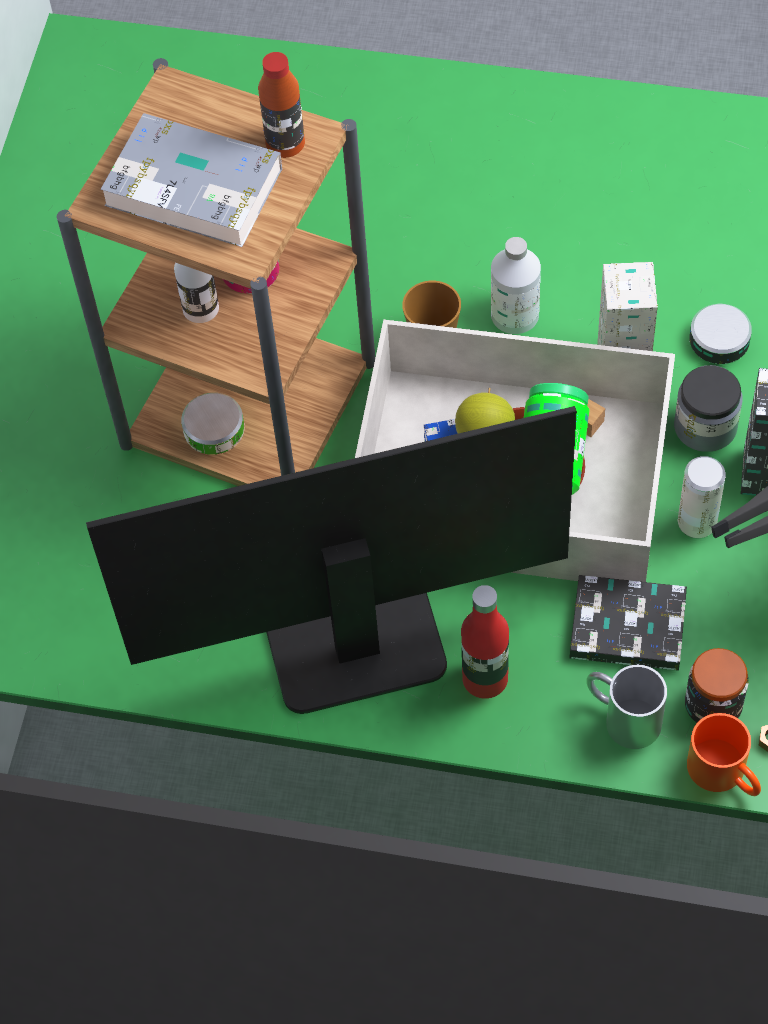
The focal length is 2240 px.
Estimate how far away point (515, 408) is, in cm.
307.3
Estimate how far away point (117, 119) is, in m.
3.42
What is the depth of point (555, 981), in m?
2.75
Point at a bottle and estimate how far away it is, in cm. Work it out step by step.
Position in the image: (196, 294)
Edges: (179, 295), (215, 287)
Size in the image = sqrt((215 - 179)^2 + (295 - 287)^2) = 37 px
Physical size: about 4.7 cm
Depth = focal length * physical size / size in the image = 2240 * 4.7 / 37 = 284.5 cm
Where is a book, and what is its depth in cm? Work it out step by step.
Position in the image: (192, 179)
Edges: (118, 157), (265, 201)
Size in the image = sqrt((265 - 118)^2 + (201 - 157)^2) = 153 px
Physical size: about 18.5 cm
Depth = focal length * physical size / size in the image = 2240 * 18.5 / 153 = 270.8 cm
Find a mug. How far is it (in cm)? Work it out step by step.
Position in the image: (632, 704)
Edges: (607, 715), (666, 688)
Size in the image = sqrt((666 - 607)^2 + (715 - 688)^2) = 65 px
Physical size: about 8.2 cm
Depth = focal length * physical size / size in the image = 2240 * 8.2 / 65 = 282.6 cm
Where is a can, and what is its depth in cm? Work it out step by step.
Position in the image: (720, 333)
Edges: (690, 334), (750, 334)
Size in the image = 750 - 690 = 60 px
Physical size: about 8.4 cm
Depth = focal length * physical size / size in the image = 2240 * 8.4 / 60 = 313.6 cm
